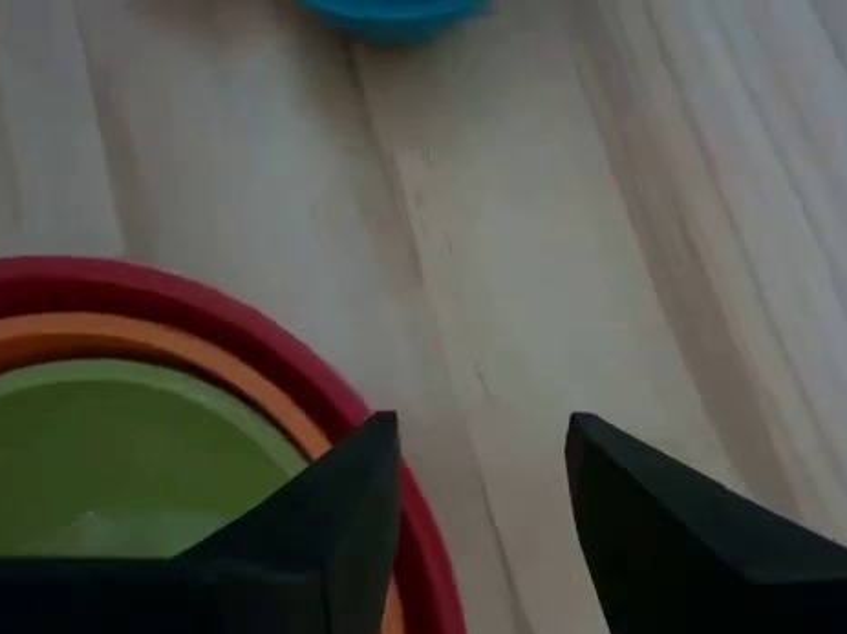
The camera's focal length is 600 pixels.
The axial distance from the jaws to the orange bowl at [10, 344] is 7.9 cm.
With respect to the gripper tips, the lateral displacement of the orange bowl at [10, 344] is 14.3 cm to the left.
